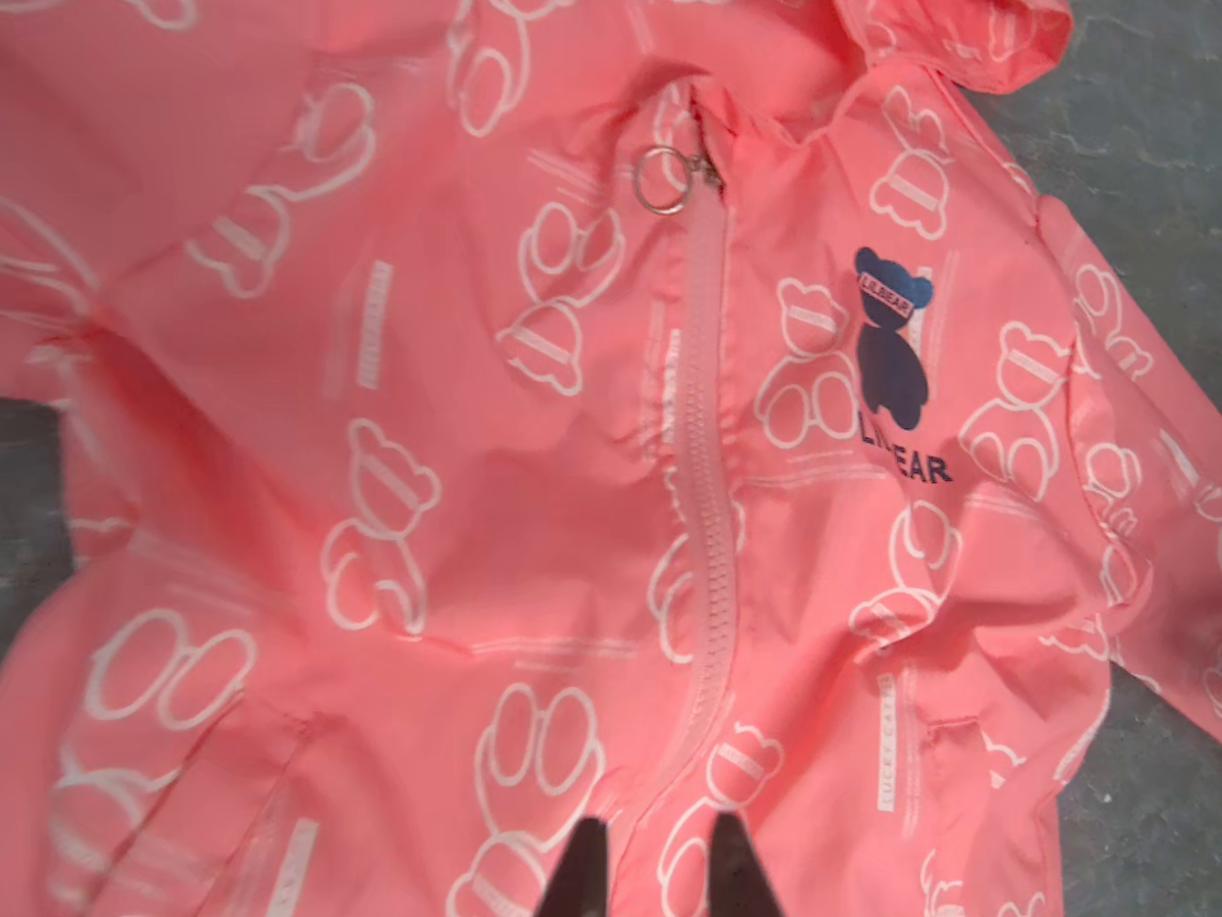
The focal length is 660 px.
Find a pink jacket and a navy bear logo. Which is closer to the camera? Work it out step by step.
Pink jacket: pixel (574, 502), depth ≈ 21.1 cm
Navy bear logo: pixel (893, 293), depth ≈ 26.0 cm
Depths: 21.1 < 26.0
Answer: pink jacket
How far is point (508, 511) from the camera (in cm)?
20.2
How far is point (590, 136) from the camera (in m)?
0.227
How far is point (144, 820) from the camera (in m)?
0.164
